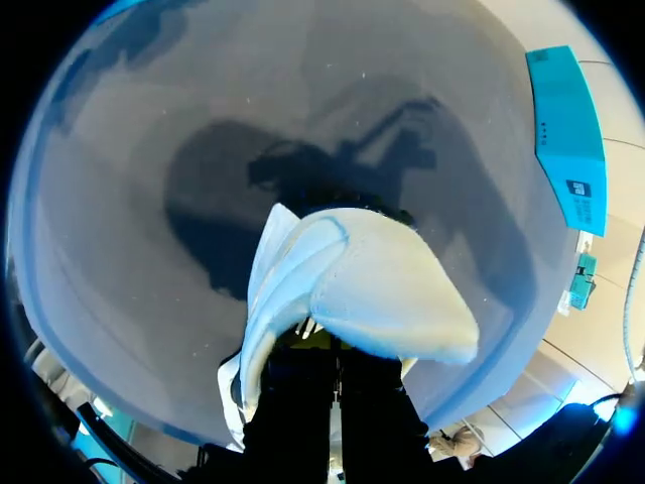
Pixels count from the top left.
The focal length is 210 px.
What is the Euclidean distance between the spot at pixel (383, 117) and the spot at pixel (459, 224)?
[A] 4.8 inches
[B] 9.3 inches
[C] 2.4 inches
A

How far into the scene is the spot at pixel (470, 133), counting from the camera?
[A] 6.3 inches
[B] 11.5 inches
A

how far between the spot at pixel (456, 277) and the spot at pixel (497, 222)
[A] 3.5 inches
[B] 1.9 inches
A

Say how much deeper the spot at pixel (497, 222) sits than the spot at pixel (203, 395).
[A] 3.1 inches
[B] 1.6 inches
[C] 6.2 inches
B

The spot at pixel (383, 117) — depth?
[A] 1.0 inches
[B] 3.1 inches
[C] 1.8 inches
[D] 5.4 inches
D

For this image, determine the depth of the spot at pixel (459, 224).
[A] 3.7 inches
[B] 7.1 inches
B

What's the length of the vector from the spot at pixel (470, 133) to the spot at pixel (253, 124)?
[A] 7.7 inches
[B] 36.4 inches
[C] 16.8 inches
A

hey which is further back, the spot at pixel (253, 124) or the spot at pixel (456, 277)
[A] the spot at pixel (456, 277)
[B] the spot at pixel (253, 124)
A

